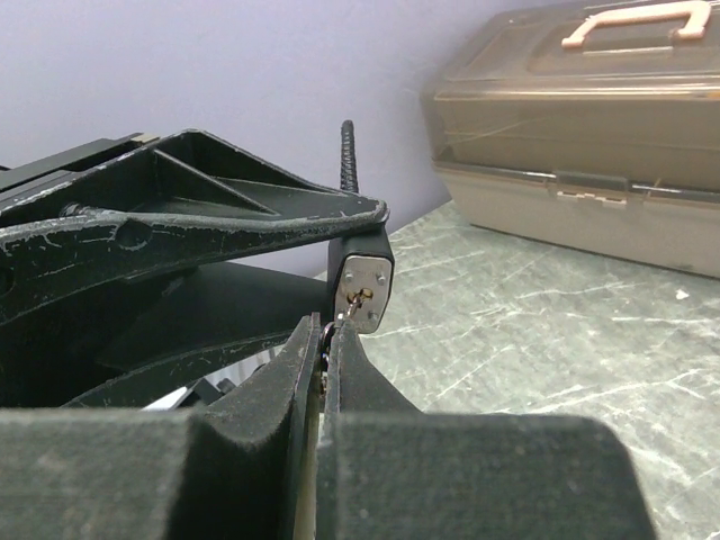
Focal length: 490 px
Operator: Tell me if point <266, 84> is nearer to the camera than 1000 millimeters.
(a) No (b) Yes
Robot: (b) Yes
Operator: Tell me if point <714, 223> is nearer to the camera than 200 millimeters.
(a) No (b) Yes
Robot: (a) No
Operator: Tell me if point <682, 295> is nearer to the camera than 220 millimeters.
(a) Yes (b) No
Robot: (b) No
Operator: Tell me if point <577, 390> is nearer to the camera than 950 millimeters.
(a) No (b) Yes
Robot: (b) Yes
